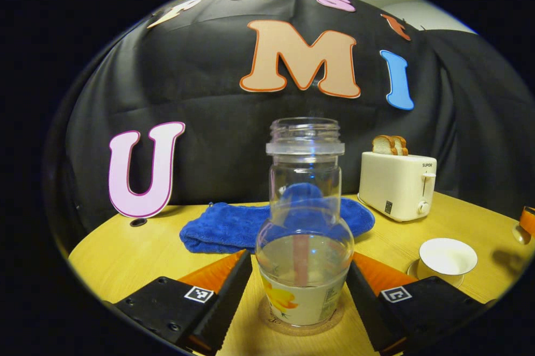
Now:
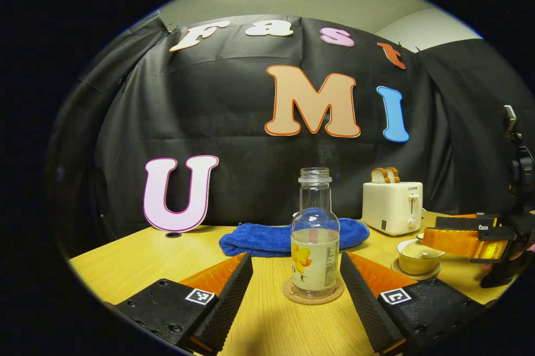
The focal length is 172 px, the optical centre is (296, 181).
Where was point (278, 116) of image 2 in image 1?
[257, 70]
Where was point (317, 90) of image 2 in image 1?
[309, 44]
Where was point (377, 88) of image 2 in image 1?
[380, 51]
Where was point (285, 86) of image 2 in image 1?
[269, 39]
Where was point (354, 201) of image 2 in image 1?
[348, 173]
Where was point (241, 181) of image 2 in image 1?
[212, 151]
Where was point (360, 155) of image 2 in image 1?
[358, 119]
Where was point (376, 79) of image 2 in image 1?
[379, 43]
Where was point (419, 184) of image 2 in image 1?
[433, 161]
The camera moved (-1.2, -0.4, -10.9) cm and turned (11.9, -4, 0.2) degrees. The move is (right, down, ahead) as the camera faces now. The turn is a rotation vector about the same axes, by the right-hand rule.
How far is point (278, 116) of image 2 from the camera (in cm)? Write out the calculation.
Same point in image 1: (257, 70)
Lens distortion: too large to triangulate
Depth by eye: about 52.5 cm
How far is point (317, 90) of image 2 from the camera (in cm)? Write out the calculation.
Same point in image 1: (309, 44)
Lens distortion: too large to triangulate
Depth by eye: about 54.6 cm
